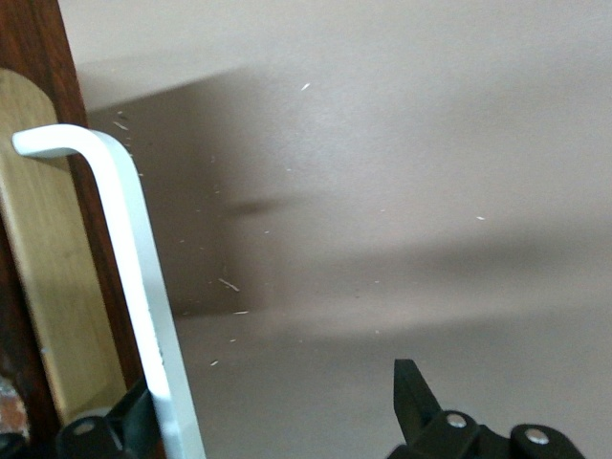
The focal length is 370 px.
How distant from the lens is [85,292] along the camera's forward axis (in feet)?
0.444

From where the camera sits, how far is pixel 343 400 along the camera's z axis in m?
0.274

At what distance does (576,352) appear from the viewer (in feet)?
0.789

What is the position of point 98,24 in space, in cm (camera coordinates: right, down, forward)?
(-15.2, -15.2, 26.6)

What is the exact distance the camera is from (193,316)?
0.285 m

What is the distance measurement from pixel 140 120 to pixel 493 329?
0.289m

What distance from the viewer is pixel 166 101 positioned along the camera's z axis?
0.265 m

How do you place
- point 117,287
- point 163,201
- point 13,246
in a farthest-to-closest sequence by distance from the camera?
point 163,201
point 117,287
point 13,246

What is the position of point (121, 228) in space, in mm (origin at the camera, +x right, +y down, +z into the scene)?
(-58, -2, 115)

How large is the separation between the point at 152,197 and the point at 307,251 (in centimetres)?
12.4

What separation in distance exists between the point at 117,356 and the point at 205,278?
137 mm

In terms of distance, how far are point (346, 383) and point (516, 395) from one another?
116mm

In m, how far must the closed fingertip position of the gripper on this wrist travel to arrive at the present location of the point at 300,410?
0.138

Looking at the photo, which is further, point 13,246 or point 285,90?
point 285,90

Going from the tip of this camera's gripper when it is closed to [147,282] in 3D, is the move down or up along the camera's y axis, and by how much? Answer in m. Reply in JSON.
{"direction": "up", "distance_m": 0.047}

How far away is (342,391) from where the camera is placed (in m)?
0.273

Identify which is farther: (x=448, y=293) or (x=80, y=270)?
(x=448, y=293)

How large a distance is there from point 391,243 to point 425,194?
0.128 ft

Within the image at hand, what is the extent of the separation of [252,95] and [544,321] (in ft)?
0.810

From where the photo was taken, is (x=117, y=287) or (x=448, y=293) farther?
(x=448, y=293)

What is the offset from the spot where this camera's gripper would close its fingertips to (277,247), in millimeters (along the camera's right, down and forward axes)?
(-12, -53, 102)

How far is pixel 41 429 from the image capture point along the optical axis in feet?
0.399

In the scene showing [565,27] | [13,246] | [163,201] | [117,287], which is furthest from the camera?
[163,201]

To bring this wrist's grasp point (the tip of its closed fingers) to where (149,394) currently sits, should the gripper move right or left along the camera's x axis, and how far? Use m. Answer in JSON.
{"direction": "left", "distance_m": 0.044}

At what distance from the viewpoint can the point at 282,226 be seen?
0.863 feet

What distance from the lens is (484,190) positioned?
23.7 cm

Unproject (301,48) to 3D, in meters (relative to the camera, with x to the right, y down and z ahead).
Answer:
(-0.005, -0.123, 0.244)
